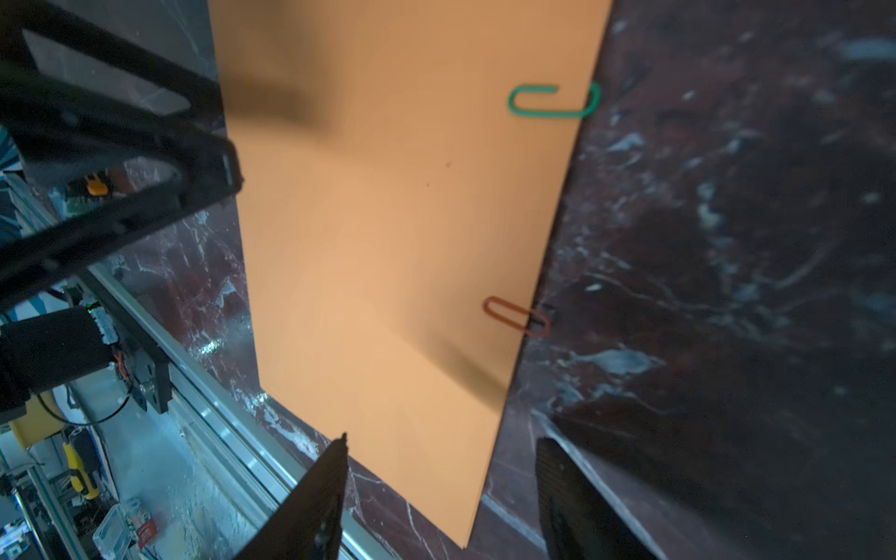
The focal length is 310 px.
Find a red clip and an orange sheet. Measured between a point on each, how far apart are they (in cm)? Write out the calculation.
Red clip: at (493, 298), depth ≈ 10.2 cm
Orange sheet: at (396, 203), depth ≈ 11.2 cm
Gap in the image plane ≈ 4.5 cm
Depth gap = 11.2 - 10.2 = 1.0 cm
Distance = sqrt(gap in the image plane^2 + depth gap^2) = sqrt(4.5^2 + 1.0^2) = 4.6 cm
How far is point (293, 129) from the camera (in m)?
0.127
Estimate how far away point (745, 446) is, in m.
0.079
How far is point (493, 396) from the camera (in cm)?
11.3
